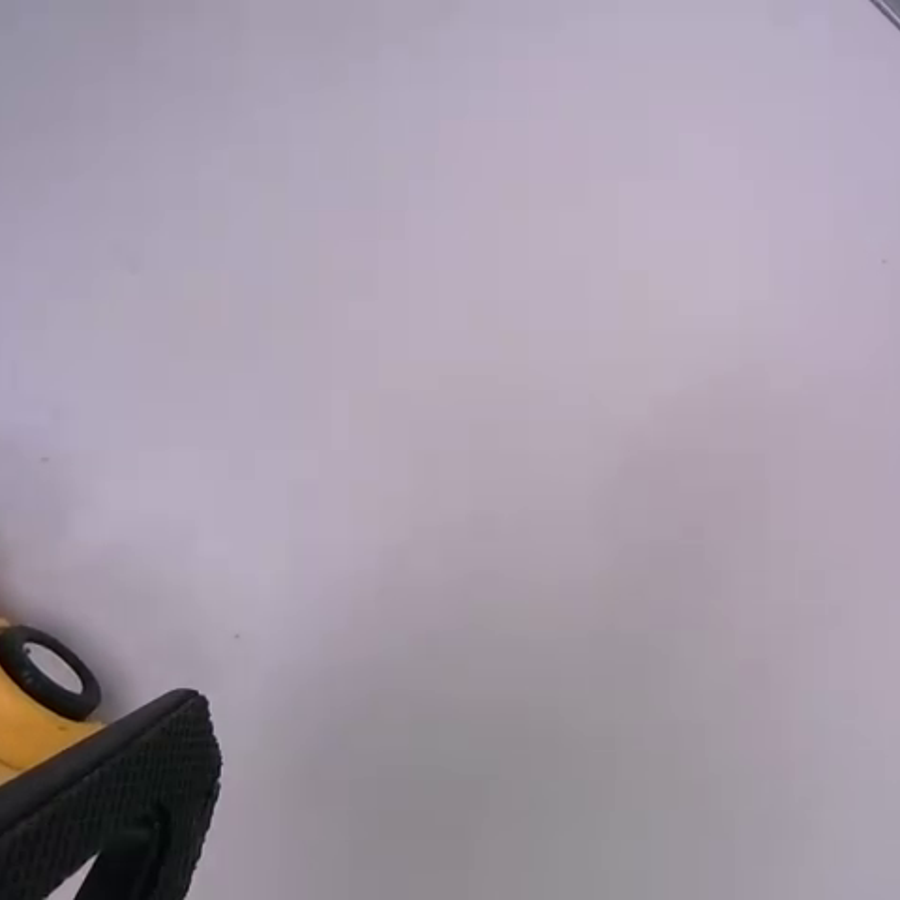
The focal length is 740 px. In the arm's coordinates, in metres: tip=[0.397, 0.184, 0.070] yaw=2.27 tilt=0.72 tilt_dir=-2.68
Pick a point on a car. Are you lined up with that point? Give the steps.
Car: pixel (15, 704)
Where the gripper would land if lowered straight down: (487, 682)
Offset right in the image ≈ -0.101 m
Offset up in the image ≈ -0.002 m
Image right, in the arm's axes = (cos(yaw), sin(yaw)) = (cos(2.27), sin(2.27)) = (-0.644, 0.765)
Image up, in the arm's axes = (-sin(yaw), cos(yaw)) = (-0.765, -0.644)
Move = offset right * image right + offset up * image up = -0.101 * (-0.644, 0.765) + (-0.002) * (-0.765, -0.644) = (0.067, -0.076) m
Target = tip + move = (0.397, 0.184) + (0.067, -0.076) = (0.464, 0.108) m
Length of the move = sqrt(0.067^2 + (-0.076)^2) = 0.101 m
Lined up (within 0.02 m)? 0.101 >= 0.02, so no
